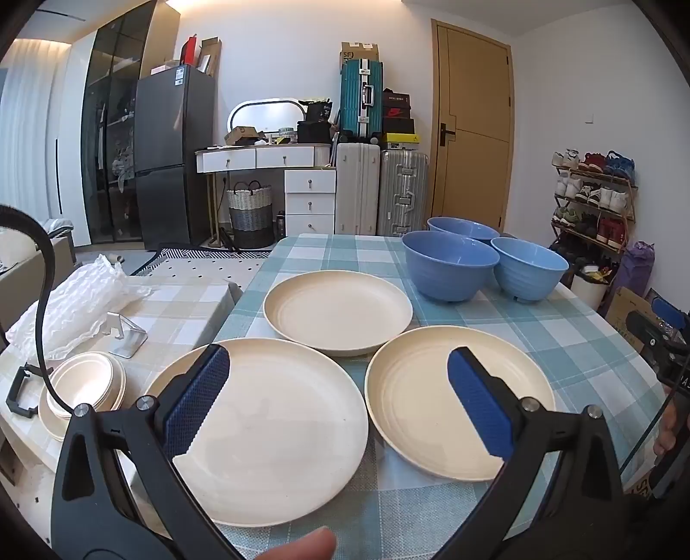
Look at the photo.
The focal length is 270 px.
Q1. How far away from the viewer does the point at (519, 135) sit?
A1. Close to 8.2 ft.

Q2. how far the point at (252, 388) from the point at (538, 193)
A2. 11.3 ft

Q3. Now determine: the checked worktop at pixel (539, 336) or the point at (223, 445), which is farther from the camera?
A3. The checked worktop at pixel (539, 336) is more distant.

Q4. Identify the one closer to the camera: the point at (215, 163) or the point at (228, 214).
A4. The point at (215, 163) sits closer.

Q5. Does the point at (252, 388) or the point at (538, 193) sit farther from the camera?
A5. My answer is the point at (538, 193).

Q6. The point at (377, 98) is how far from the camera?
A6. 6.6 ft, roughly.

